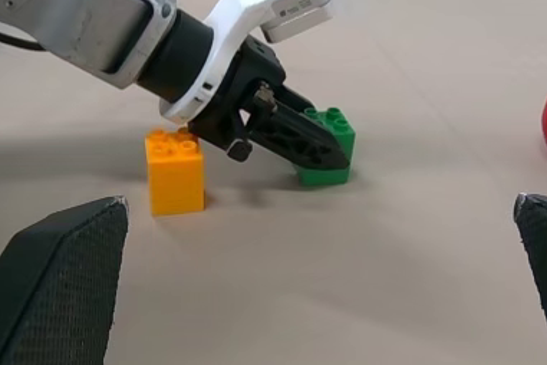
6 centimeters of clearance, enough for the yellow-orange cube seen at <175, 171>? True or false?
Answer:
true
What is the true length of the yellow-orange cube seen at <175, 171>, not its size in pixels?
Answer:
4.8 centimeters end to end.
